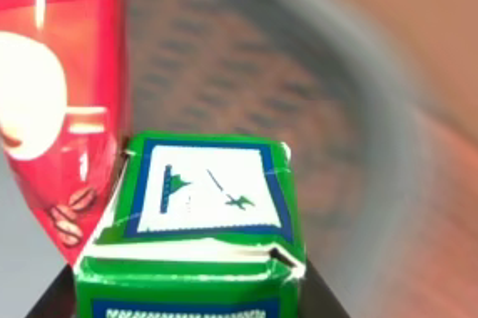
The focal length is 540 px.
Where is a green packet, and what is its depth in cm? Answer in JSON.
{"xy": [193, 261], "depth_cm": 7.0}
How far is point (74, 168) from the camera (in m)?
0.079
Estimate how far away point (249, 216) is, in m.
0.077
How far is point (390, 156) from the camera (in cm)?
23.8
